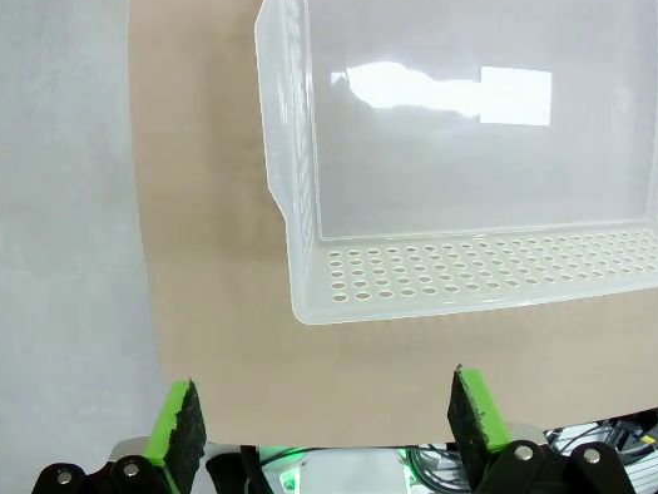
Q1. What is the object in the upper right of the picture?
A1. It is a translucent white plastic basket with rows of small holes along one side.

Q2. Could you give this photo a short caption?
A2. Robot gripper facing an empty plastic basket

Q3. what's the gap in depth from the spot at pixel x=465, y=380 to the basket @ x=476, y=282
Answer in centimetres. Number only.
A3. 11.9

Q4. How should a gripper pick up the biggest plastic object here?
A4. Grip it gently by the rim.

Q5. Estimate how far from the lens the spot at pixel x=246, y=426 is. Answer in centimetres. Number only.
A5. 34.8

Q6. Which is closer: the spot at pixel x=172, y=164, the spot at pixel x=656, y=336?
A6. spot at pixel x=172, y=164

